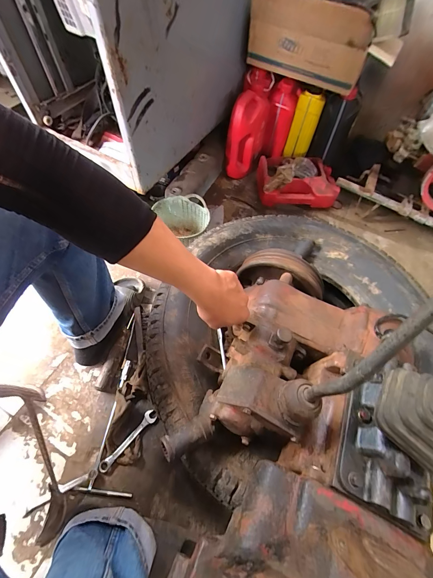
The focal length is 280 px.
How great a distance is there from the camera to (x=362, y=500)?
34.9cm

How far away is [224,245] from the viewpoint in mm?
745

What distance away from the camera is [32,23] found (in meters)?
0.661

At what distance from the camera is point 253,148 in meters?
1.015

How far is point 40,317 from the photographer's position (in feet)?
2.657

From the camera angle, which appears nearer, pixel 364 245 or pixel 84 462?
pixel 84 462

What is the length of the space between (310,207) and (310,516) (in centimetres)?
88.8

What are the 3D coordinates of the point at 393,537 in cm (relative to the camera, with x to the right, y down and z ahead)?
(21.5, 30.0, 33.7)

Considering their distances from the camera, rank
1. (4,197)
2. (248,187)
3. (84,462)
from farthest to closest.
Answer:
(248,187) → (84,462) → (4,197)

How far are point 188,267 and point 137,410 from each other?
1.576 ft

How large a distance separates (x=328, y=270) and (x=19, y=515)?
0.882 m

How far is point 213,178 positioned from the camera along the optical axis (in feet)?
3.449

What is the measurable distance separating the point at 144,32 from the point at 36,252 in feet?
1.605

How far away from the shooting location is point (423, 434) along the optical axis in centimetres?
32.1

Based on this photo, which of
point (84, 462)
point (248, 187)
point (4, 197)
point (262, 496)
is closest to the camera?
point (4, 197)

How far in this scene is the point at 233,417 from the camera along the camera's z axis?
425 mm

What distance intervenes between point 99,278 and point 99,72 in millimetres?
658

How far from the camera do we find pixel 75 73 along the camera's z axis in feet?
2.669

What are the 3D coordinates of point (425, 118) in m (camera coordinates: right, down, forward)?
(0.536, -0.437, 0.715)

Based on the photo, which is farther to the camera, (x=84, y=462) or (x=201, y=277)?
(x=84, y=462)

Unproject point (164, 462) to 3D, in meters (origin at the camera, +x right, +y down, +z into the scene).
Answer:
(-0.123, 0.407, 0.653)

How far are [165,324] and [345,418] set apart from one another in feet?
1.251

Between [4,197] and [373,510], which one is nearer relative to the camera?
[4,197]
